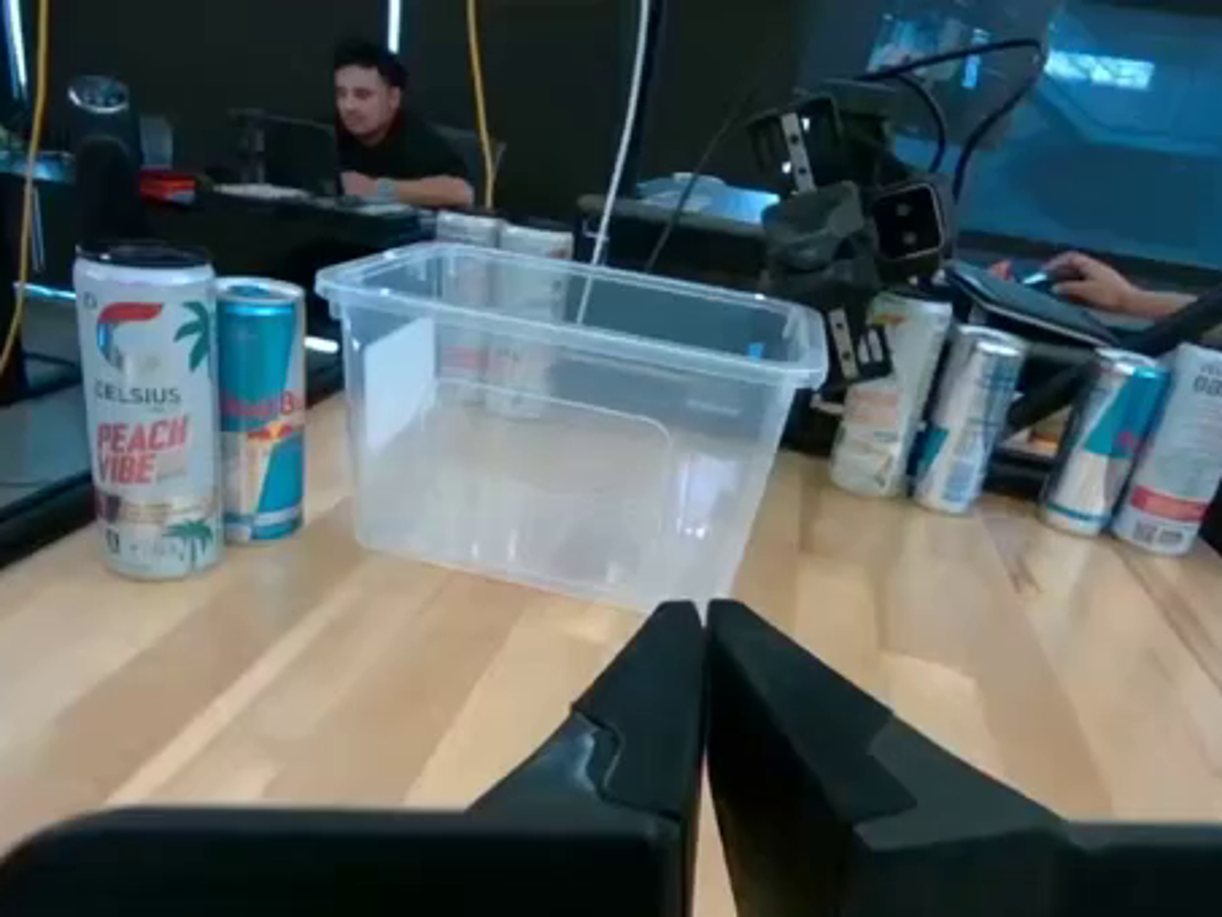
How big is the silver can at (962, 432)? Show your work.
Real size ~ 13.4 cm
Edge pixels: (938, 507), (995, 333)
Size in pixels = sqrt((995 - 938)**2 + (507 - 333)**2) = 183 px
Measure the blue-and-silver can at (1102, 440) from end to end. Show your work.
Real size ~ 13.9 cm
Edge pixels: (1065, 531), (1139, 354)
Size in pixels = sqrt((1139 - 1065)**2 + (531 - 354)**2) = 192 px
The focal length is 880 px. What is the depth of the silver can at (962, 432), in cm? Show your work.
Depth = focal length * real size / size in pixels = 880 * 13.4 / 183 = 64.4 cm
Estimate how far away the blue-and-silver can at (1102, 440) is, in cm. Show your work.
Depth = focal length * real size / size in pixels = 880 * 13.9 / 192 = 63.7 cm
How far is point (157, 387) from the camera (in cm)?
38.8
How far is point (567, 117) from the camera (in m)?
2.868
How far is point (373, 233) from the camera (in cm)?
201.3
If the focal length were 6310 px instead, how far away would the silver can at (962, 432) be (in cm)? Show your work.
Depth = focal length * real size / size in pixels = 6310 * 13.4 / 183 = 462.0 cm
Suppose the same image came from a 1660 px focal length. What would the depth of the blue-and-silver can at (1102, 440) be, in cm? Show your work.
Depth = focal length * real size / size in pixels = 1660 * 13.9 / 192 = 120.2 cm
